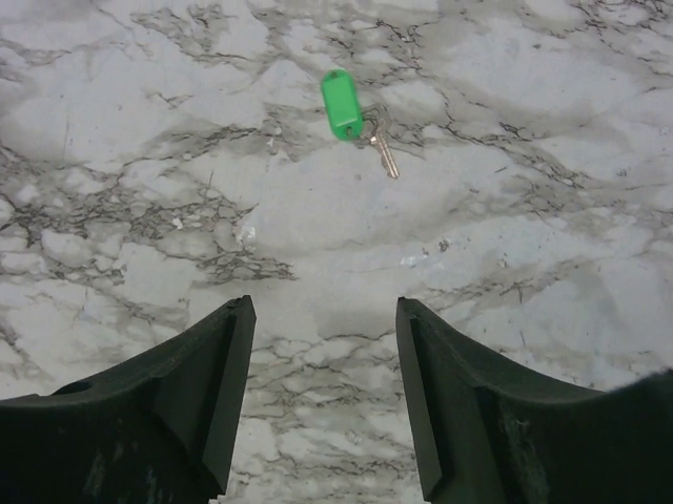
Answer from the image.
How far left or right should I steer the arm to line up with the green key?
Right by 7mm
